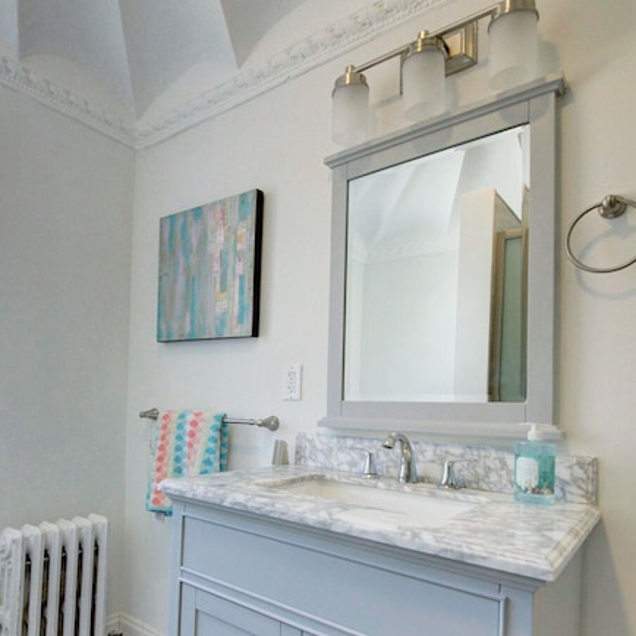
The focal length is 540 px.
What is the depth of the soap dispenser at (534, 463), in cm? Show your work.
Endpoints: (534, 424), (534, 502)
Real size ≈ 17.2 cm
Size in pixels = 502 − 424 = 78 px
Distance = focal length × real size ÷ size in pixels = 540 × 17.2 ÷ 78 = 119.1 cm
